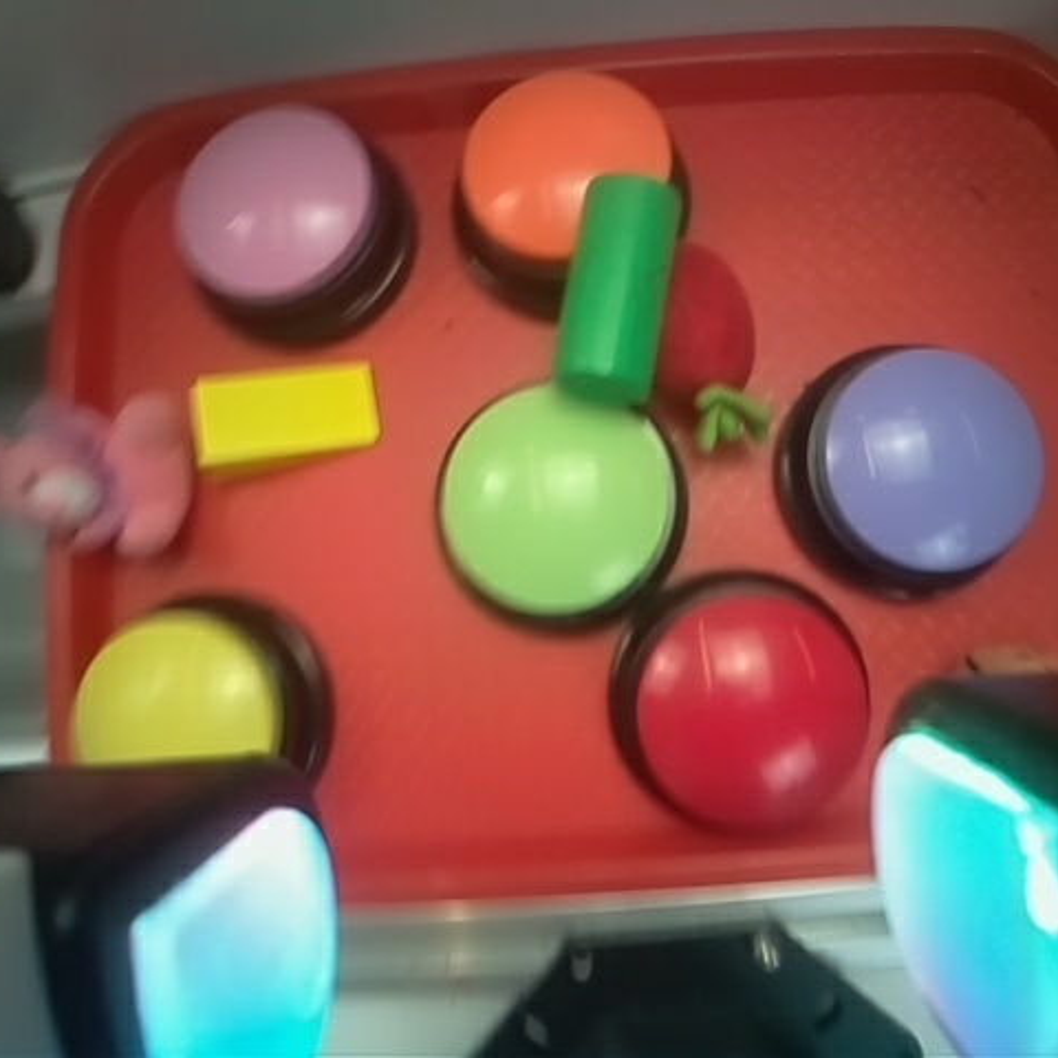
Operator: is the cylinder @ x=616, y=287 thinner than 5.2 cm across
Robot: yes
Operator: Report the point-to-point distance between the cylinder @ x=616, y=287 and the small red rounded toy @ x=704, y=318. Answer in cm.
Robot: ~3.2 cm
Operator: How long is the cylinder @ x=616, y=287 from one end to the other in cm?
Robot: ~6.7 cm
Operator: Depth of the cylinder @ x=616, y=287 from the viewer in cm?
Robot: ~20.3 cm
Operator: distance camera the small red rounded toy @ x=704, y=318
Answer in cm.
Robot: ~22.0 cm
